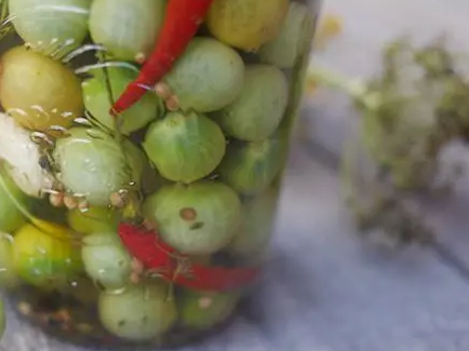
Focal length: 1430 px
Q: What distance separates the long red chili @ (174, 261) from the camera?
[A] 63 cm
[B] 40 cm
A: B
Q: What distance separates the long red chili @ (174, 261) from the peeled garlic clove @ (16, 152)?
[A] 5 cm
[B] 11 cm
A: A
Q: Report the depth value at the green tomato @ (195, 215).
[A] 19 cm
[B] 39 cm
A: B
